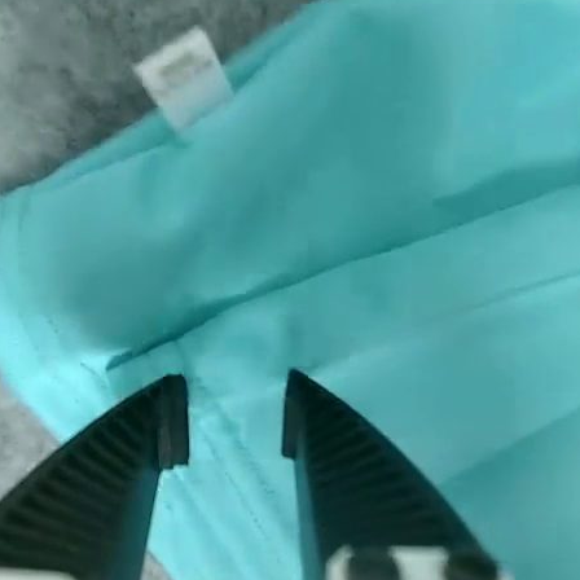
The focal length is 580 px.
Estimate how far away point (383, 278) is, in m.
0.13
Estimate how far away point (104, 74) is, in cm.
12.6
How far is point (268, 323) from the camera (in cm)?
13.1
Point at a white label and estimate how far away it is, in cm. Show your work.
Pixel: (184, 78)
Edges: (165, 46), (208, 112)
Size in the image = √((208 − 165)² + (112 − 46)²) = 79 px
Real size ≈ 1.6 cm
Depth = focal length × real size ÷ size in the image = 580 × 1.6 ÷ 79 = 11.7 cm
